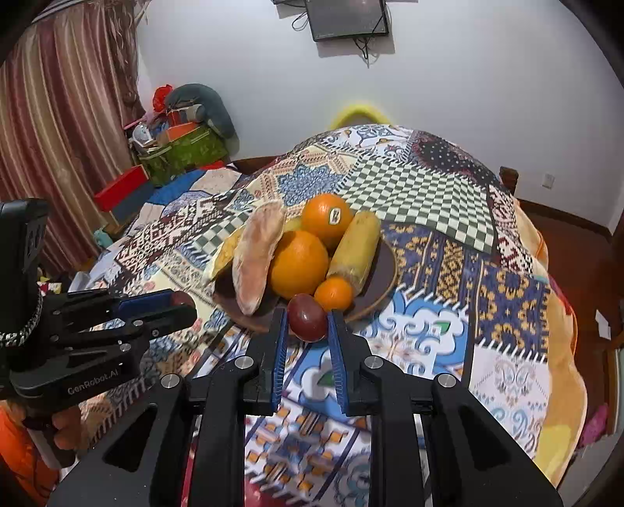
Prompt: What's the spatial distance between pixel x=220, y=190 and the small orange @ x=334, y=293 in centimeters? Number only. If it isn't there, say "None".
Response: 86.0

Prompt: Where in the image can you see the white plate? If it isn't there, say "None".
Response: None

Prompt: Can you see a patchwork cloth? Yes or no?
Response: yes

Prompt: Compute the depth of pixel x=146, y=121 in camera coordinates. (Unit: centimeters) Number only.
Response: 138.2

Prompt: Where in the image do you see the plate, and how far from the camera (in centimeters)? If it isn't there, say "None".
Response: x=384, y=269, 22.7 cm

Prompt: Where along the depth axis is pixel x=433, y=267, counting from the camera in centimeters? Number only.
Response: 23.2

